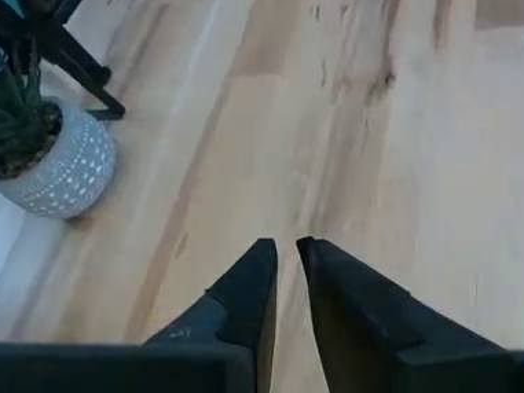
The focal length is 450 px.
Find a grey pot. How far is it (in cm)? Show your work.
Pixel: (57, 188)
Edges: (21, 205), (98, 122)
Size in pixels = √((98 - 21)² + (205 - 122)²) = 113 px
True size ≈ 9.1 cm
Depth = focal length · true size / size in pixels = 450 · 9.1 / 113 = 36.2 cm
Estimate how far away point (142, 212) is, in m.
0.36
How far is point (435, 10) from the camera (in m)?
0.34
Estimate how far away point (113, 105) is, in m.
0.42
